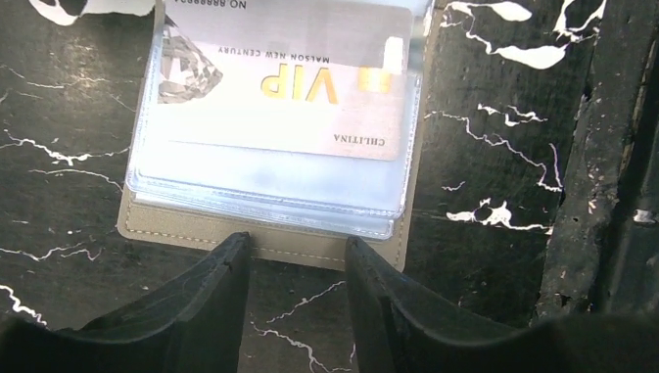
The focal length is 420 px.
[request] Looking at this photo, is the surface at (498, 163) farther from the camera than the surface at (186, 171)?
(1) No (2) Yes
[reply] 2
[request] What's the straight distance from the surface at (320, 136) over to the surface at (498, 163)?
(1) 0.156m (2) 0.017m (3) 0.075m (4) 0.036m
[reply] 3
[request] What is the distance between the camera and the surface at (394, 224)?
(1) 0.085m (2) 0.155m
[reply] 2
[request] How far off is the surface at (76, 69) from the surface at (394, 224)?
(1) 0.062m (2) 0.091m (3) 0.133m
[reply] 3
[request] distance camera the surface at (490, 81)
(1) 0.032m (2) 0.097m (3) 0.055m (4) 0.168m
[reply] 4
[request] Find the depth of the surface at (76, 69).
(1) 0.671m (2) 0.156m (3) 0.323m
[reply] 2
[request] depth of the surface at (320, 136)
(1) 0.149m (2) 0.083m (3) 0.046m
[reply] 1
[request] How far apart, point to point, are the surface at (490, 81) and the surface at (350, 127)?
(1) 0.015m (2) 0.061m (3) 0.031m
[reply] 2
